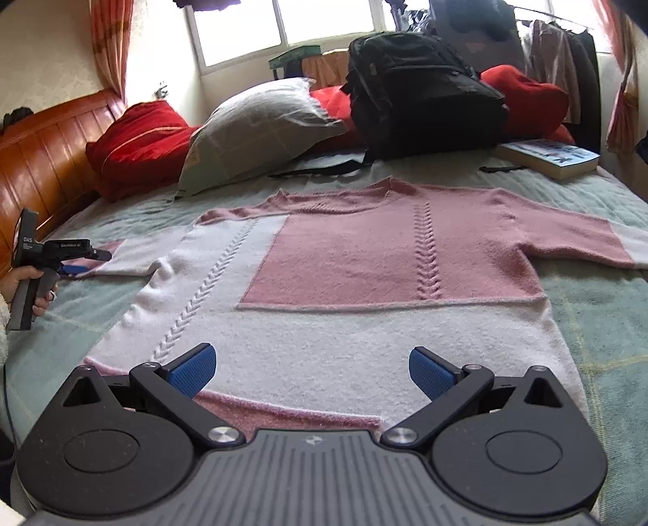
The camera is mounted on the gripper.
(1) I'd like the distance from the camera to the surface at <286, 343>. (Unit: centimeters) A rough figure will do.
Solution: 23 cm.
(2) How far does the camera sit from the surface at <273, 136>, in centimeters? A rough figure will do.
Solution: The camera is 64 cm from the surface at <273, 136>.
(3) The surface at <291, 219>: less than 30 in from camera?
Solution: yes
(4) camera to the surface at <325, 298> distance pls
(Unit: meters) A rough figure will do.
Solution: Around 0.26 m.
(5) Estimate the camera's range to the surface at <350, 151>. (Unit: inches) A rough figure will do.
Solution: 26 in from the camera.
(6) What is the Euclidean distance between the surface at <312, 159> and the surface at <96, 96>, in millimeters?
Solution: Roughly 1426 mm in a straight line.
